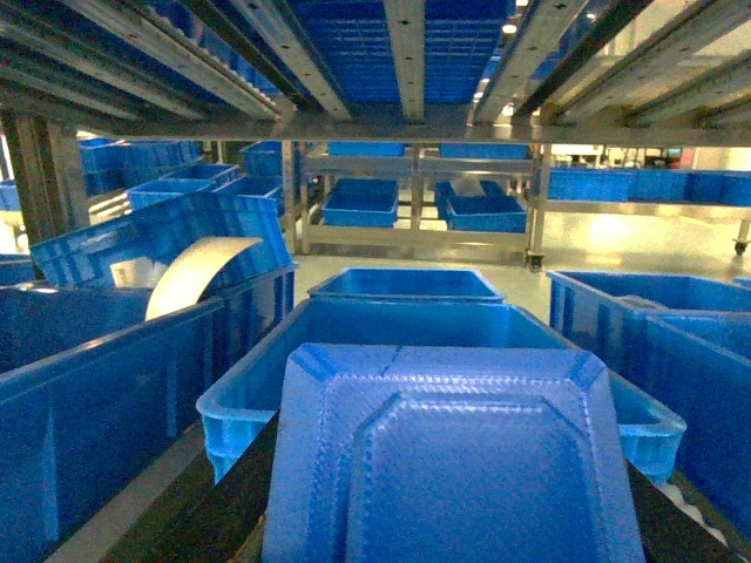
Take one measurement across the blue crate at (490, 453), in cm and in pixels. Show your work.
Physical span ≈ 4.6 cm
Edges: (276, 453), (620, 453)
Span in the image = 620 - 276 = 344 px
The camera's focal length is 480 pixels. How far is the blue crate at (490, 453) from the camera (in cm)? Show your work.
Depth = focal length * physical span / span in the image = 480 * 4.6 / 344 = 6.4 cm
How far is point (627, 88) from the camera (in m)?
0.684
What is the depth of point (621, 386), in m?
0.384
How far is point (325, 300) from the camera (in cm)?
71.4
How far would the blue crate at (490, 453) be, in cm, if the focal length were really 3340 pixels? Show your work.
Depth = focal length * physical span / span in the image = 3340 * 4.6 / 344 = 44.7 cm
